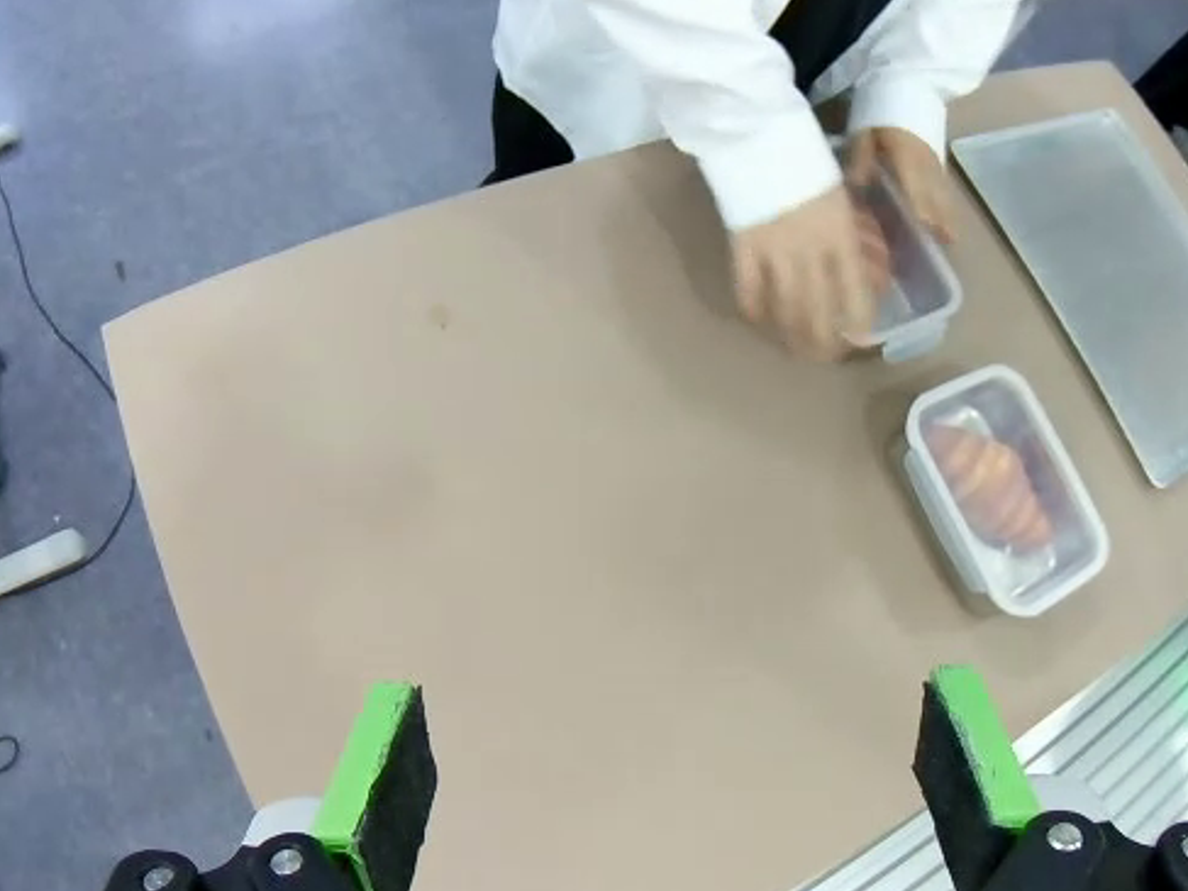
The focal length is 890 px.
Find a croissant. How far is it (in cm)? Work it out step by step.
Position in the image: (986, 477)
Opposite edges: (961, 428), (1025, 549)
Apparent size = √((1025 − 961)² + (549 − 428)²) = 137 px
Actual size ≈ 11.5 cm
Distance from the camera = focal length × actual size / apparent size = 890 × 11.5 / 137 = 74.7 cm
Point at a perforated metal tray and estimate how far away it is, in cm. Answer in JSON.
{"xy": [1150, 311], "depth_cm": 85.6}
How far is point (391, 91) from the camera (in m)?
1.734
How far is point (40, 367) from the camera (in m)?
1.368
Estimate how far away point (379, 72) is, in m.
1.743
